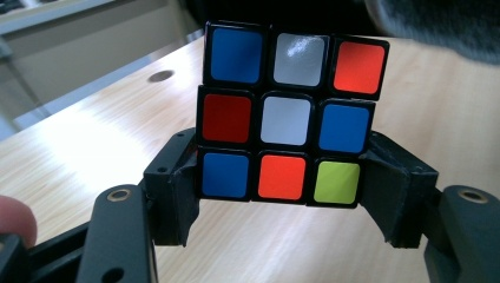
I'd like to know the width of the colour cube. Give it in centimetres. A rough figure will do. Answer in a sentence. Answer: I'd say 6 centimetres.
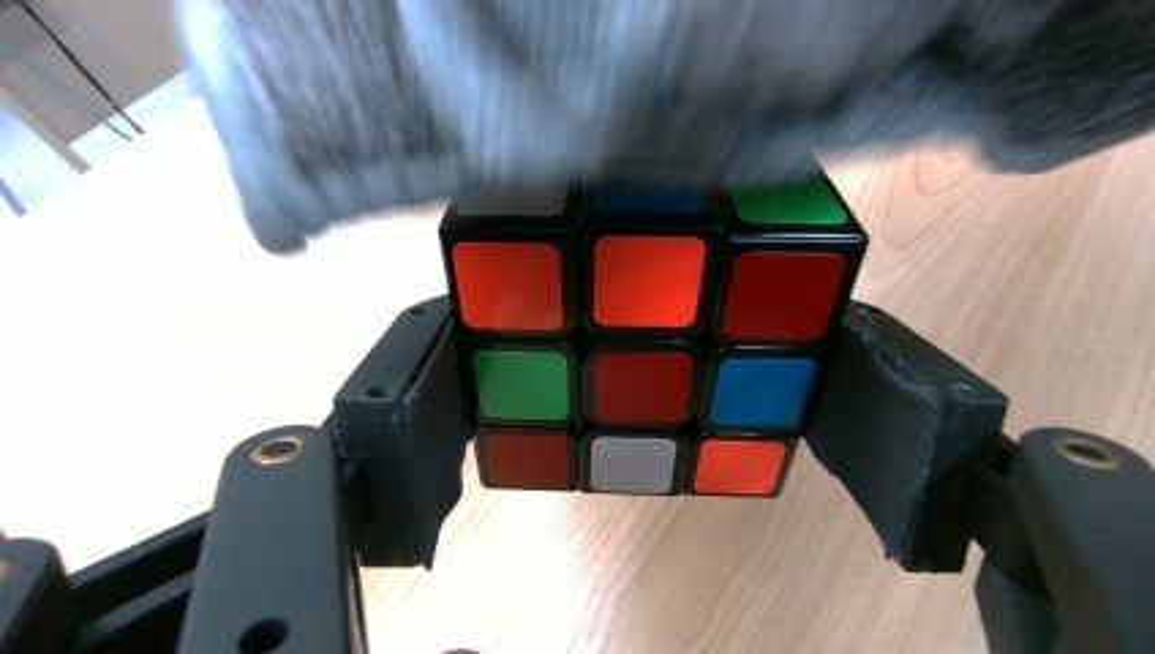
I'd like to know the width of the multicoloured plastic puzzle cube. Give it in centimetres. A rough figure will do. Answer in a sentence. Answer: I'd say 5 centimetres.
